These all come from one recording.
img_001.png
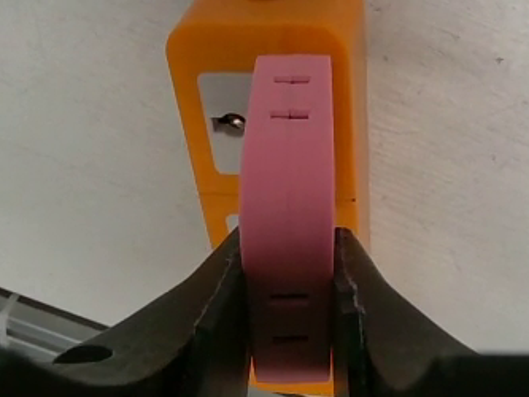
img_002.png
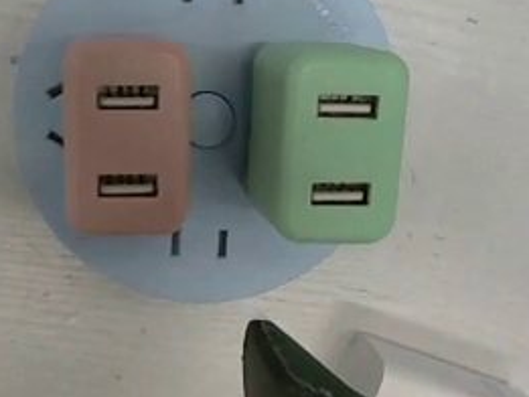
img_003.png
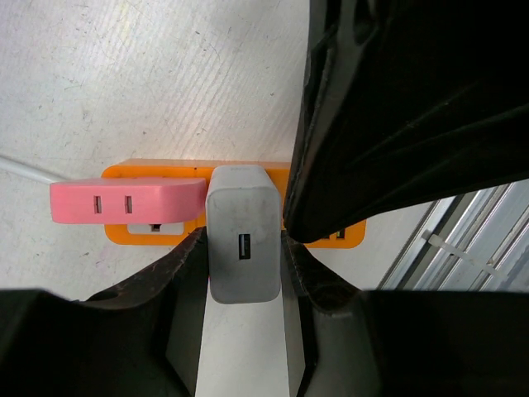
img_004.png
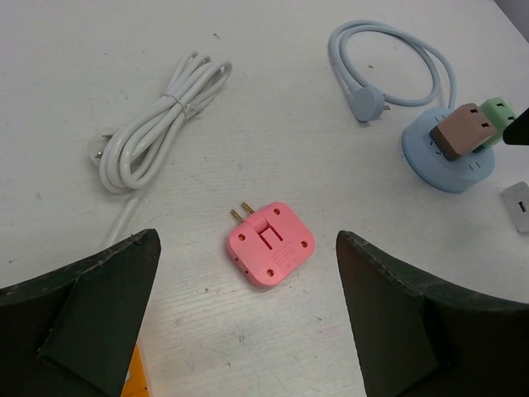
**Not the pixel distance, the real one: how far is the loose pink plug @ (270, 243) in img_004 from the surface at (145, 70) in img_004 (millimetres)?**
221 millimeters.

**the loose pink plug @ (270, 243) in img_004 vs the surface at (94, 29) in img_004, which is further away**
The surface at (94, 29) in img_004.

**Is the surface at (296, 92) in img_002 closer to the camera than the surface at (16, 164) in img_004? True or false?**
True.

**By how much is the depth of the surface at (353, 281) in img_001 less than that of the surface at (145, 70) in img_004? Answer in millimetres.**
224 millimeters.

